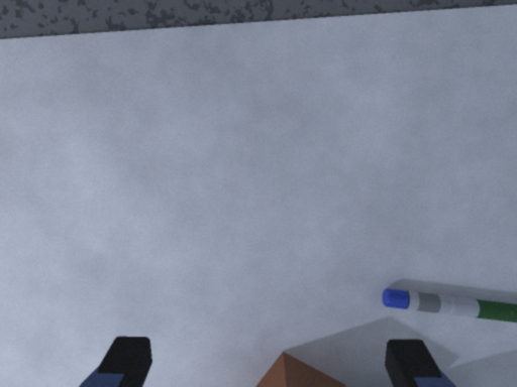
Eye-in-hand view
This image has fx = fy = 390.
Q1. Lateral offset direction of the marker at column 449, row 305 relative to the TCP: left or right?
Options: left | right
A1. right

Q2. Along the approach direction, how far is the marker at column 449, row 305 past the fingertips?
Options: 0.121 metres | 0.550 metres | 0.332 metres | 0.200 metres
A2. 0.121 metres

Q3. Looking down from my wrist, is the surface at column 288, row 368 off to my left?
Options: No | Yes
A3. No

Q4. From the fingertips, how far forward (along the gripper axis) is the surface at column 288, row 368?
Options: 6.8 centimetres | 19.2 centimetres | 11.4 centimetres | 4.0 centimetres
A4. 11.4 centimetres

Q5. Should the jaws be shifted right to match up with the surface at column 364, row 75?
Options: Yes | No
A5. Yes

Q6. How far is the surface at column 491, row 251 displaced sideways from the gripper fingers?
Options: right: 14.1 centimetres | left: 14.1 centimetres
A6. right: 14.1 centimetres

